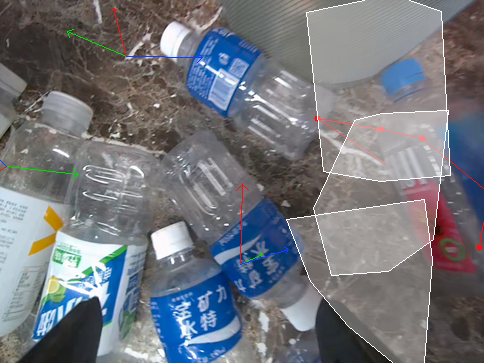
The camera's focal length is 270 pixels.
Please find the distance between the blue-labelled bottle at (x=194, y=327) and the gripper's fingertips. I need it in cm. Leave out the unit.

10.1

